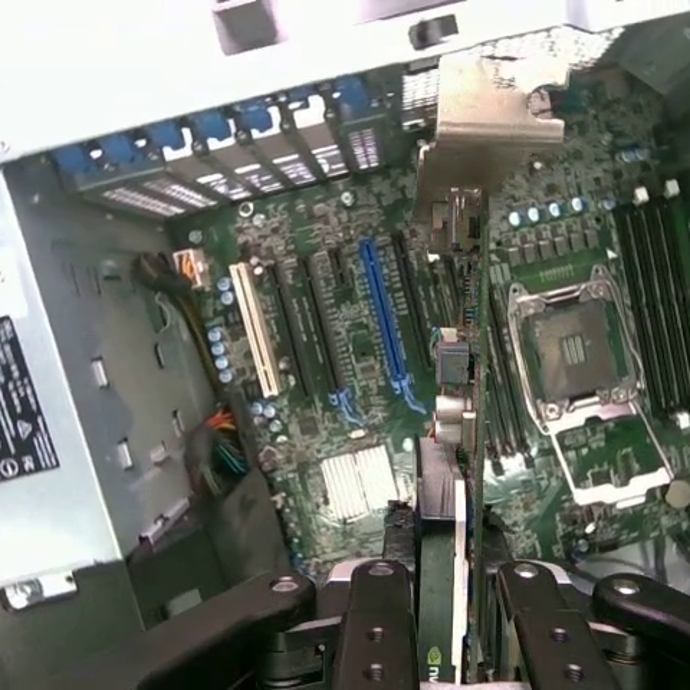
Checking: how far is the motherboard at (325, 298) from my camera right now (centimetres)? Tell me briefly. Measured from the camera, the motherboard at (325, 298) is 36.7 cm away.
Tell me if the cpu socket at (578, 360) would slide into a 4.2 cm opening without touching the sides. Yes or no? no
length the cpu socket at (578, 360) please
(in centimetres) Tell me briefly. The longest side of the cpu socket at (578, 360) is approximately 13.8 cm.
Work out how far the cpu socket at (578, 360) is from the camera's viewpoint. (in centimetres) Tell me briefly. From the lens, the cpu socket at (578, 360) is about 37.4 cm away.
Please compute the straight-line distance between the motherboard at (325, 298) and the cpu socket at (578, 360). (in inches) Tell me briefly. The distance from the motherboard at (325, 298) to the cpu socket at (578, 360) is 6.7 in.
